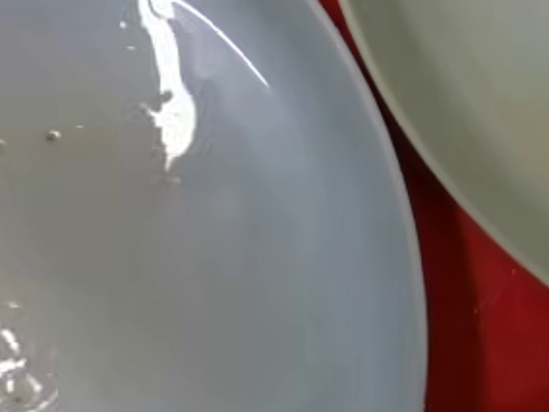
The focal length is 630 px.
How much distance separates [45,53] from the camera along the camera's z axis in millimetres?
126

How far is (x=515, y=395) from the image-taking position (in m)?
0.108

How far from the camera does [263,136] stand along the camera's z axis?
4.59 inches

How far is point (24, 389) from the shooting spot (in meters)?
0.129

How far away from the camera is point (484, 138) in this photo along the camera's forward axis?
0.107 meters

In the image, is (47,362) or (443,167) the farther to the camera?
(47,362)

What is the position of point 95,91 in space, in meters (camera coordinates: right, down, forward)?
(-0.034, -0.022, 0.124)

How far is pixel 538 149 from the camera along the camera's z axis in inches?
4.20

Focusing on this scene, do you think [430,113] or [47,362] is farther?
[47,362]

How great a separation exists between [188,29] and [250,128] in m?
0.022

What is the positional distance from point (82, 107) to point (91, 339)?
4.5cm

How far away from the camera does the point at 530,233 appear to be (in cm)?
10.2

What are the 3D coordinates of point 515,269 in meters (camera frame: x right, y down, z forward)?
(0.042, 0.011, 0.108)

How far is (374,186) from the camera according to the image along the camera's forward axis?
0.107 metres

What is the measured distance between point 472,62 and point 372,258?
1.50 inches

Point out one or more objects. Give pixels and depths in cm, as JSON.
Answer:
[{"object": "smeared plate", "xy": [37, 200], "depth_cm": 12.7}]

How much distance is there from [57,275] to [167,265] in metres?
0.024
